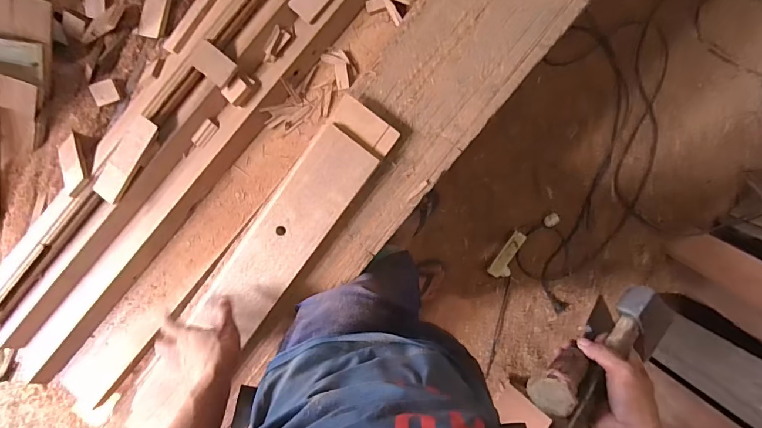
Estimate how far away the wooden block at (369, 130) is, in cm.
63.6
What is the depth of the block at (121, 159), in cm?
70.0
